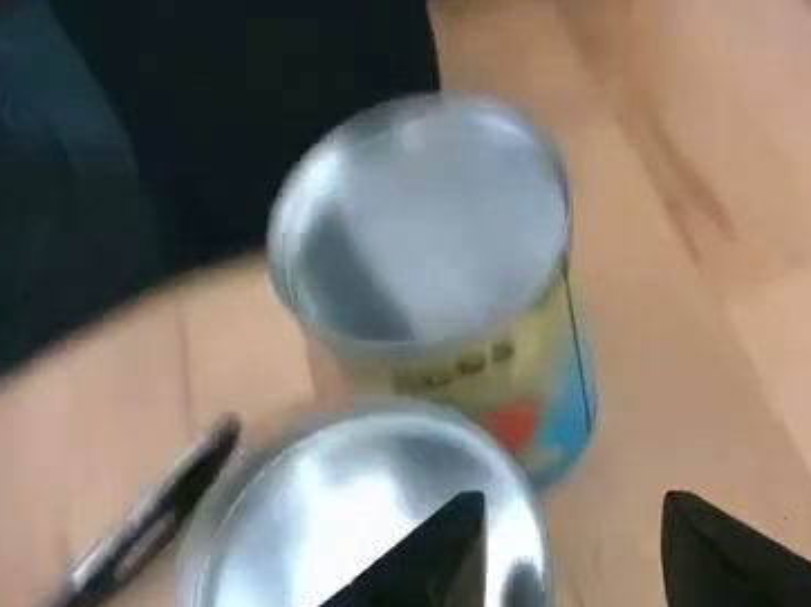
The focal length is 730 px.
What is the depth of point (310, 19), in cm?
26.3
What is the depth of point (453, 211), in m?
0.160
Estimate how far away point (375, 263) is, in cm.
15.7
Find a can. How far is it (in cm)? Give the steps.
Location: (420, 225)
Edge pixels: (297, 315), (570, 279)
Size in pixels = sqrt((570 - 297)^2 + (315 - 279)^2) = 275 px
Real size ≈ 5.9 cm
Depth = focal length * real size / size in pixels = 730 * 5.9 / 275 = 15.7 cm
